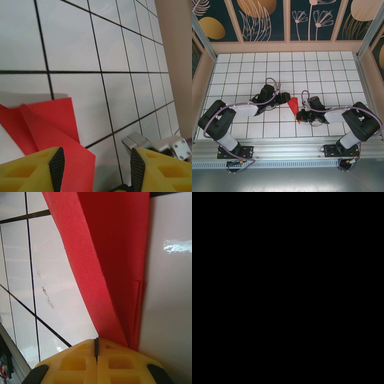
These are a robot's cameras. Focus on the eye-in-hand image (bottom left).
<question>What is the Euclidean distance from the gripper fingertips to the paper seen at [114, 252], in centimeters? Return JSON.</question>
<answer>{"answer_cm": 5.7}</answer>
